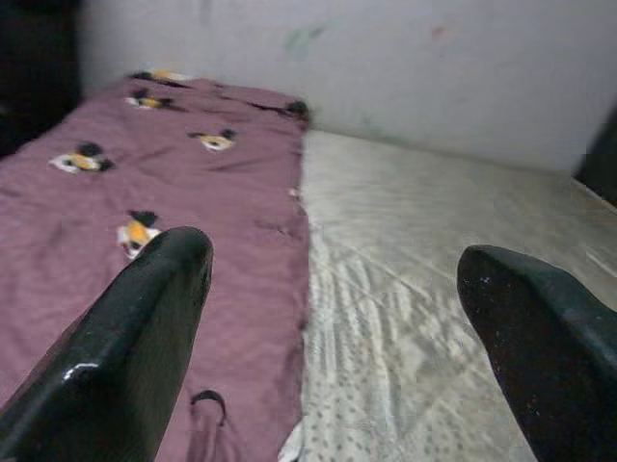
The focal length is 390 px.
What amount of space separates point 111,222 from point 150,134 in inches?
14.55

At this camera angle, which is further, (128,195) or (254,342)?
(128,195)

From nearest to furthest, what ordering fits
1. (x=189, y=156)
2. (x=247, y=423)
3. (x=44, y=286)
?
(x=247, y=423), (x=44, y=286), (x=189, y=156)

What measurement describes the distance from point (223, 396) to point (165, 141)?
0.684 meters

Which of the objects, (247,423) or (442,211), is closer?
(247,423)

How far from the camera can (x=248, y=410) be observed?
41.5 cm

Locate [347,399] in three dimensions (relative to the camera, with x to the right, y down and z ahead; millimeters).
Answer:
(46, 207, 483)

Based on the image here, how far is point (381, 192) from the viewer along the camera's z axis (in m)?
1.005

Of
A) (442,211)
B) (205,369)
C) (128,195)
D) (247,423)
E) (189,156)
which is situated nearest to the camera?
(247,423)

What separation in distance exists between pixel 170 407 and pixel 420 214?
0.919m

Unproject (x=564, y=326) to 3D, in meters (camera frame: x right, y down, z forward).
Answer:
(0.042, 0.015, 0.064)

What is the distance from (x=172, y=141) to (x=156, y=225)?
343 mm

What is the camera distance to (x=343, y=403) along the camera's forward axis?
1.569 feet

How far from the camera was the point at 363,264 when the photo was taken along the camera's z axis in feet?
2.388

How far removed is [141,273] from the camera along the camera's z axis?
0.073 meters

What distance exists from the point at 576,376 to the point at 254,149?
962 mm

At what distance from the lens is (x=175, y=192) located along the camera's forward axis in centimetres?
76.7

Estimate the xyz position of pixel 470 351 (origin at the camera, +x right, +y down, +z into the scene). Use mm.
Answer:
(244, 182, 594)

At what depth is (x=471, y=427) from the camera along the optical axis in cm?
48.3

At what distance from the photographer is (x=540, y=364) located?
0.070 meters

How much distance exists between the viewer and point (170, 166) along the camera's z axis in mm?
842

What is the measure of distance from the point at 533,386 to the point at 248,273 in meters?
0.552

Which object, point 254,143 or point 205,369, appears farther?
point 254,143
